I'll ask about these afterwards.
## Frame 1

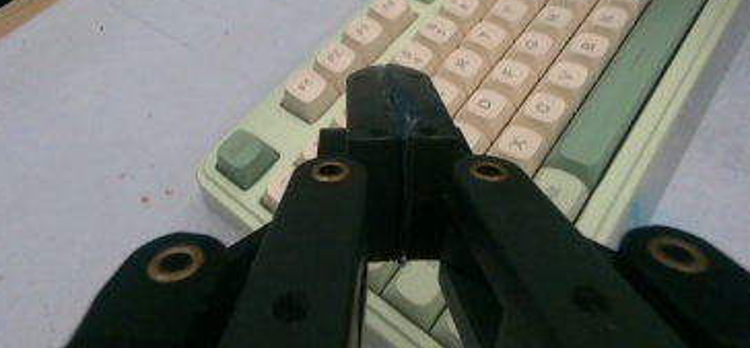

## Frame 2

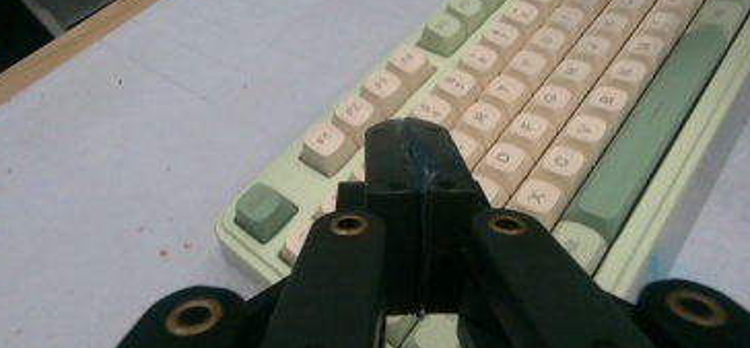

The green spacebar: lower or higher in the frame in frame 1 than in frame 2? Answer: higher
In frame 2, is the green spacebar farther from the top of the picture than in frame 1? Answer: yes
